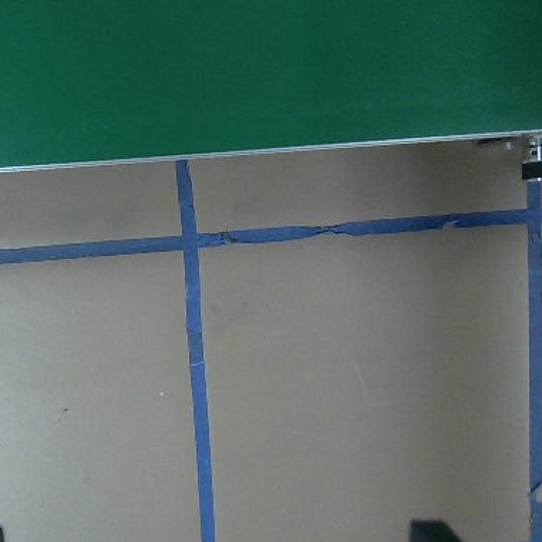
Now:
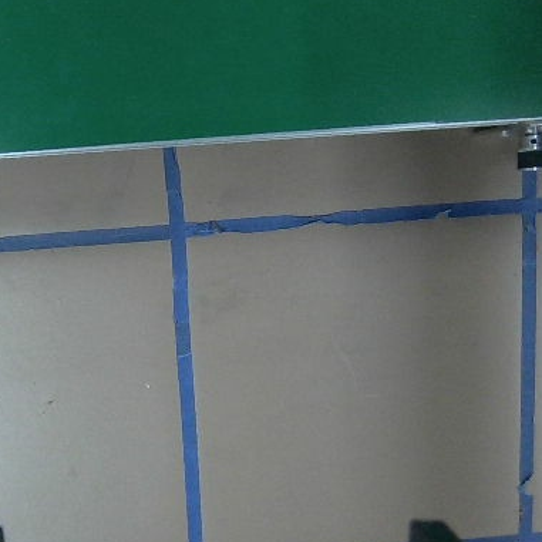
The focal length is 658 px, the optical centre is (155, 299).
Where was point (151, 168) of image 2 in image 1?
[164, 181]
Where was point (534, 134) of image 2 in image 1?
[537, 145]
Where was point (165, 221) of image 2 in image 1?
[178, 232]
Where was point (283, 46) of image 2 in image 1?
[292, 61]
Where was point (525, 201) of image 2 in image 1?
[530, 211]
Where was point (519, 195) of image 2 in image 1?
[525, 206]
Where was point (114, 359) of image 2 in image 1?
[128, 367]
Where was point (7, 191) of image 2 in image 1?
[24, 203]
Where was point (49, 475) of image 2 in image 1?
[63, 482]
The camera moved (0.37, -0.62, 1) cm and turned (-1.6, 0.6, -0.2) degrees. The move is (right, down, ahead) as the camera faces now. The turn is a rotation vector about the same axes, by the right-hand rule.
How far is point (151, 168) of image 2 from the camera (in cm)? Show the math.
Match in image 1: (164, 181)
Lens distortion: small
Without the rotation = (164, 181) rotated by (1.6, -0.6, 0.2) degrees = (158, 162)
Disparity in x = 158 - 151 = 7 px, too small to triangulate
Depth by eye ≈ 43.7 cm
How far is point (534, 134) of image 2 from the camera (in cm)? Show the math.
Match in image 1: (537, 145)
Lens distortion: small
Without the rotation = (537, 145) rotated by (1.6, -0.6, 0.2) degrees = (531, 128)
Disparity in y = 128 - 134 = -6 px, too small to triangulate
Depth by eye ≈ 39.9 cm
